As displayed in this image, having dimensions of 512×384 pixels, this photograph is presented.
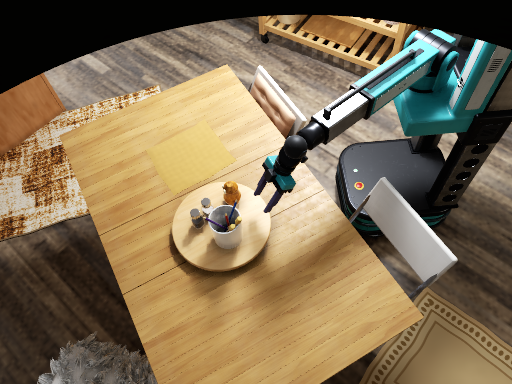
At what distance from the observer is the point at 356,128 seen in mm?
2791

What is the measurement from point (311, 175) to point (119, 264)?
79.4 cm

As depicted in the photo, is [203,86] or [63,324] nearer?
[203,86]

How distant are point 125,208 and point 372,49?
2.086m

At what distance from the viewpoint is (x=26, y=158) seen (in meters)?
2.811

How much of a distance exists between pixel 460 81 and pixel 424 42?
19.0 cm

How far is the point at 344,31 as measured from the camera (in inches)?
118.92

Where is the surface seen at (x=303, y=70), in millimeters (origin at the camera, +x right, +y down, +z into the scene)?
(342, -874, 3103)

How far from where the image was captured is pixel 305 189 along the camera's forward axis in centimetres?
166.7

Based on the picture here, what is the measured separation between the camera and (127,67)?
322.8 cm

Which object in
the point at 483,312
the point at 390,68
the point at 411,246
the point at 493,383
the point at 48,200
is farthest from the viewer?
the point at 48,200

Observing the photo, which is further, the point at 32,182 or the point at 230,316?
the point at 32,182

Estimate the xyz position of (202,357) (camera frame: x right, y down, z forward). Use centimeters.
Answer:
(-16.9, 52.2, 135.9)

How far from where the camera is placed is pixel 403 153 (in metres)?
2.335

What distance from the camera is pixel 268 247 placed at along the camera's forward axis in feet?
5.074

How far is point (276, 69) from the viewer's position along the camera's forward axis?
10.250ft

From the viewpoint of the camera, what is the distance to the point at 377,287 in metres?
1.446

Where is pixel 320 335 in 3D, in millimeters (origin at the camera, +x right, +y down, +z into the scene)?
(206, 457, 1374)

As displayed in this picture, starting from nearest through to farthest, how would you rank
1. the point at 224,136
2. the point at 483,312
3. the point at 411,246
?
the point at 411,246, the point at 224,136, the point at 483,312

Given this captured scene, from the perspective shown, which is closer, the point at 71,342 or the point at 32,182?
the point at 71,342

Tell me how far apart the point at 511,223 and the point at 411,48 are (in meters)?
1.388

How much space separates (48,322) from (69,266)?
0.310 meters

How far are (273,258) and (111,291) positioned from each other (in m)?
1.176
